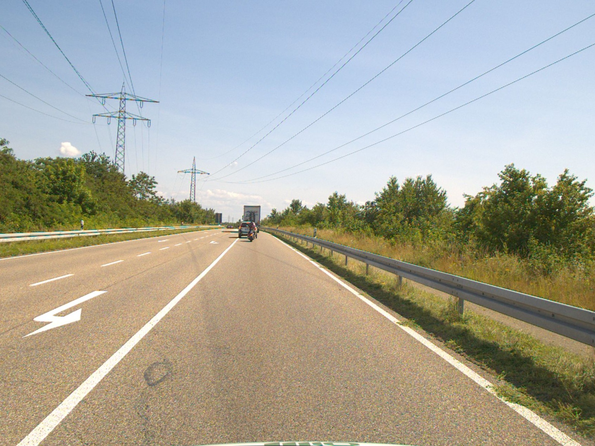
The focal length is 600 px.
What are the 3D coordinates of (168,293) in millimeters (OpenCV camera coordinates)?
(-2710, 1403, 12516)

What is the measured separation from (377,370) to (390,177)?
66.2 meters

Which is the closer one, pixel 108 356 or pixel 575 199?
pixel 108 356

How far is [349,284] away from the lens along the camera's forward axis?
1530 centimetres

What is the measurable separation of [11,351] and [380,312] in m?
5.94

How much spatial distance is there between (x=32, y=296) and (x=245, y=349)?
6.19m

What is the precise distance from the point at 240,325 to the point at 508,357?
377cm

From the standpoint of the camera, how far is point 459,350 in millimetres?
7428

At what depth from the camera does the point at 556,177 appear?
23.6 m

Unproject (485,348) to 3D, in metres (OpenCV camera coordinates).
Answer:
(2.22, 1.42, 7.20)

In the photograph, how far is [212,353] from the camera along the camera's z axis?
6.90 metres

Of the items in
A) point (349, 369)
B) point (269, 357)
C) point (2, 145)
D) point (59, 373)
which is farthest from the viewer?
point (2, 145)

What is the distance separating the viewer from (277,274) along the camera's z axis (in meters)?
17.7

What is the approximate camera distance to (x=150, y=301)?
11233 mm

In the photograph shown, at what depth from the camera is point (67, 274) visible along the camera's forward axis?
15.9m

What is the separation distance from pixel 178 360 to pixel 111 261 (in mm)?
16001

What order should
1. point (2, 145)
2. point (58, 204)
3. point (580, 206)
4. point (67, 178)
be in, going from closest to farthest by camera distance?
point (580, 206) → point (2, 145) → point (58, 204) → point (67, 178)

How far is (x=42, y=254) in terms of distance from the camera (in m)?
24.4

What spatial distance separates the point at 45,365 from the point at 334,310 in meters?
5.70

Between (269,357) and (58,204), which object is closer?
(269,357)

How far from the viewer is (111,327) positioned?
835cm

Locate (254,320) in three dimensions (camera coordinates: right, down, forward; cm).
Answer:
(-67, 145, 938)

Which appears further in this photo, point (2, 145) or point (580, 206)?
point (2, 145)
